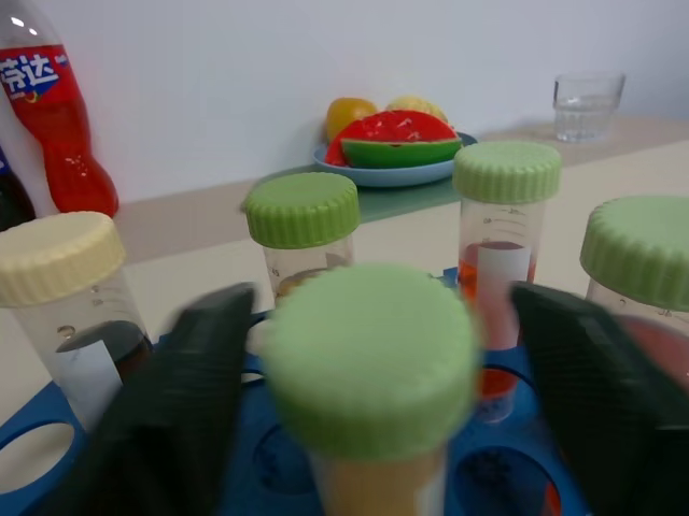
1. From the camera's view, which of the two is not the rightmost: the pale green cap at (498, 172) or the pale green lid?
the pale green lid
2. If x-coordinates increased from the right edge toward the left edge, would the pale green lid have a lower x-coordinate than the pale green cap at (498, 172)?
no
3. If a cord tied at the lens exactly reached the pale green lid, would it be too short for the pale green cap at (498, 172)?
yes
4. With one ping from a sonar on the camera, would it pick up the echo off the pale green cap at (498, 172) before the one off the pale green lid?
no
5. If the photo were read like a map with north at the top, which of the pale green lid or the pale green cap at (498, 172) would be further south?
the pale green lid
